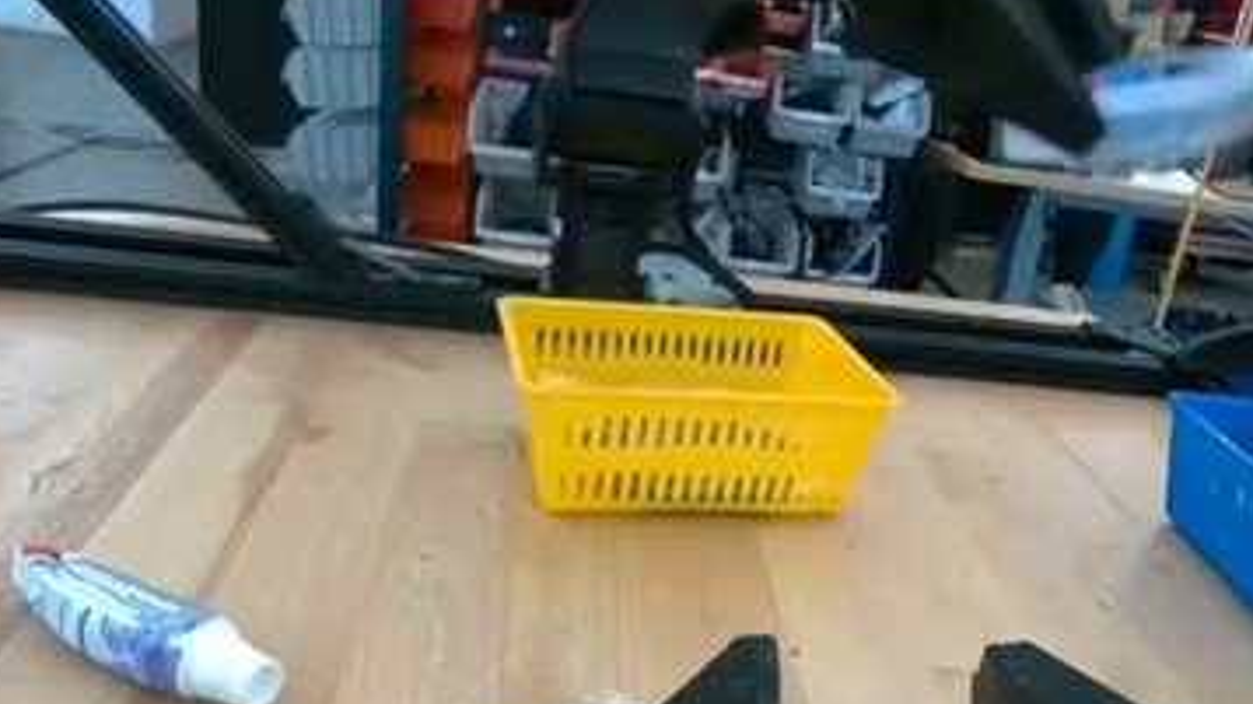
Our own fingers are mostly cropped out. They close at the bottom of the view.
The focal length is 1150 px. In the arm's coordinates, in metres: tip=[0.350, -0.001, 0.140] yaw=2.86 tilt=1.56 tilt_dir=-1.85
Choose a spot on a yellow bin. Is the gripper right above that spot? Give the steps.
Yellow bin: pixel (698, 408)
Where the gripper would land: below the image
Gap right in the image ≈ -0.029 m
Gap up in the image ≈ 0.319 m
Image right, in the arm's axes = (cos(yaw), sin(yaw)) = (cos(2.86), sin(2.86)) = (-0.961, 0.278)
Image up, in the arm's axes = (-sin(yaw), cos(yaw)) = (-0.278, -0.961)
Move = gap right * image right + gap up * image up = -0.029 * (-0.961, 0.278) + 0.319 * (-0.278, -0.961) = (-0.061, -0.315) m
New position = tip + move = (0.350, -0.001) + (-0.061, -0.315) = (0.289, -0.316) m
Distance to move = sqrt((-0.061)^2 + (-0.315)^2) = 0.321 m
Lined up (within 0.02 m)? 0.321 >= 0.02, so no
